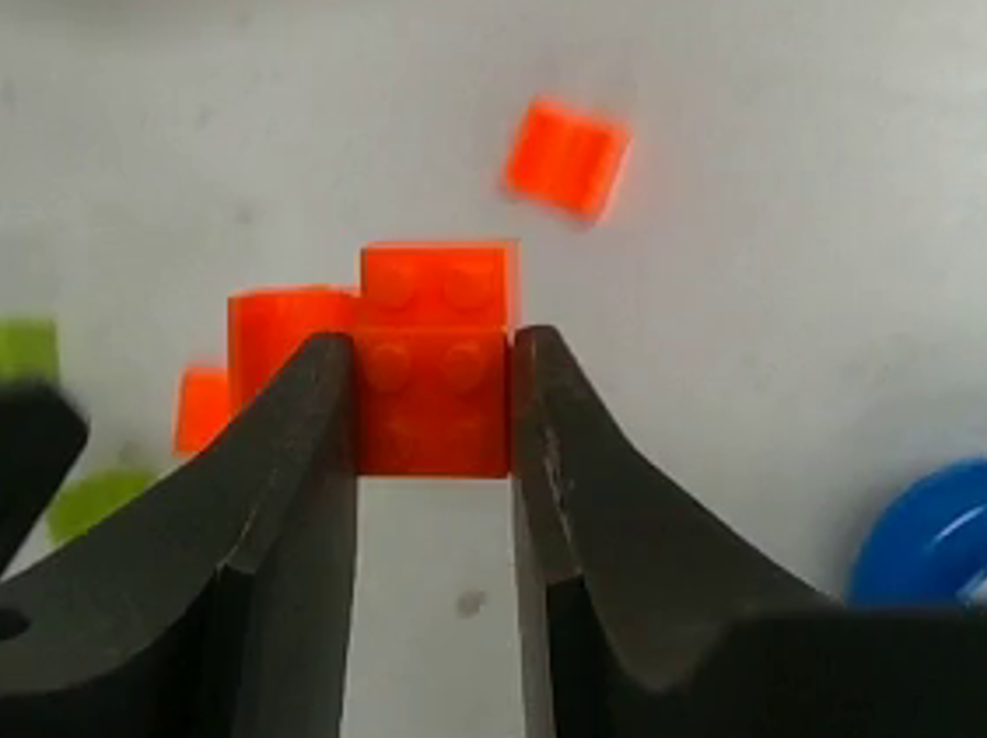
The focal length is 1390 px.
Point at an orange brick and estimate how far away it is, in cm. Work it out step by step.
Location: (421, 285)
Endpoints: (362, 285), (516, 285)
Size in pixels = 516 − 362 = 154 px
Actual size ≈ 1.6 cm
Depth = focal length × actual size / size in pixels = 1390 × 1.6 / 154 = 14.4 cm
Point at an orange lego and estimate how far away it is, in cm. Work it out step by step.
Location: (568, 152)
Endpoints: (514, 141), (613, 177)
Size in pixels = √((613 − 514)² + (177 − 141)²) = 105 px
Actual size ≈ 1.8 cm
Depth = focal length × actual size / size in pixels = 1390 × 1.8 / 105 = 23.8 cm
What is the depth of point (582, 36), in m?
0.238
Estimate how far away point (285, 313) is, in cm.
14.6
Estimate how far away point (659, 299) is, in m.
0.229
